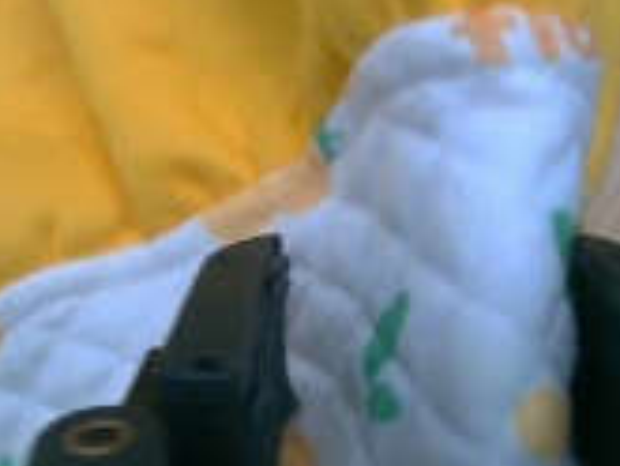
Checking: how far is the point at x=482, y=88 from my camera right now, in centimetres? 9cm.
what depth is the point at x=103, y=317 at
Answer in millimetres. 110mm.
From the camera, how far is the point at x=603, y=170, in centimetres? 17cm.
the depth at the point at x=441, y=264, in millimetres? 86mm.
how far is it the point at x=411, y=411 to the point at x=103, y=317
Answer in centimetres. 5cm.
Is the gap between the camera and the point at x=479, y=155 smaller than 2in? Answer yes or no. No.
